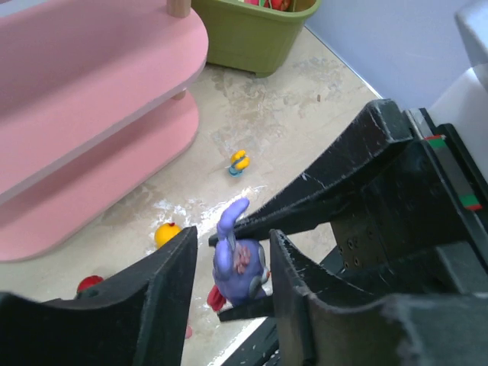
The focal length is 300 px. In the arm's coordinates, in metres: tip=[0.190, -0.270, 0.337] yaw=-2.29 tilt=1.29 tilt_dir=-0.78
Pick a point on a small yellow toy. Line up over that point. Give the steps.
Small yellow toy: pixel (238, 162)
Spot straight below the gripper: (232, 234)
Offset right in the image ~ 0.048 m
Offset up in the image ~ 0.199 m
Image right, in the arm's axes = (cos(yaw), sin(yaw)) = (cos(-2.29), sin(-2.29)) = (-0.659, -0.752)
Image up, in the arm's axes = (-sin(yaw), cos(yaw)) = (0.752, -0.659)
Move = offset right * image right + offset up * image up = 0.048 * (-0.659, -0.752) + 0.199 * (0.752, -0.659) = (0.118, -0.167) m
New position = tip + move = (0.190, -0.270) + (0.118, -0.167) = (0.308, -0.437) m
Length of the move = sqrt(0.118**2 + (-0.167)**2) = 0.204 m
Lined up to begin with (within 0.02 m)? 0.204 >= 0.02, so no
